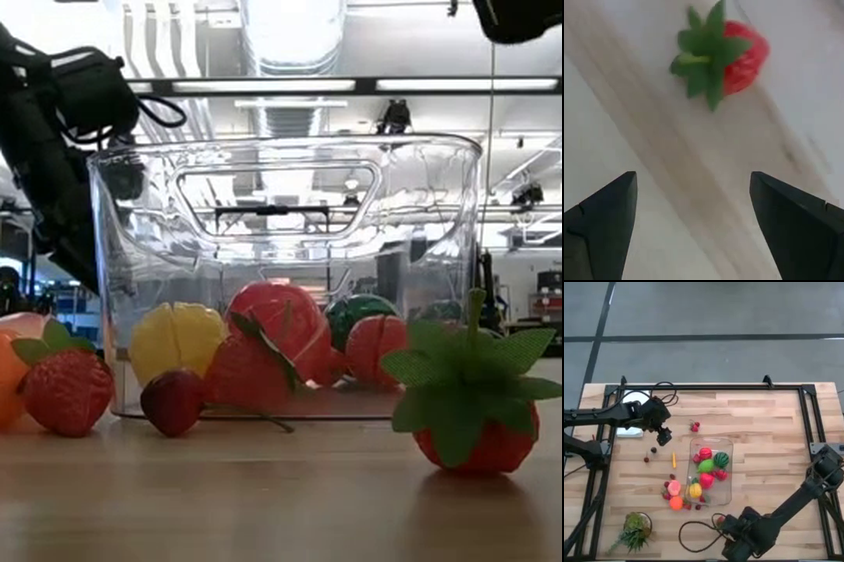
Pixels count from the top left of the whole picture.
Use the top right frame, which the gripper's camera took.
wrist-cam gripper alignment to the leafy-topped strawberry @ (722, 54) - 10mm right and 51mm up
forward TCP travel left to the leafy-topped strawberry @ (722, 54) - 25mm
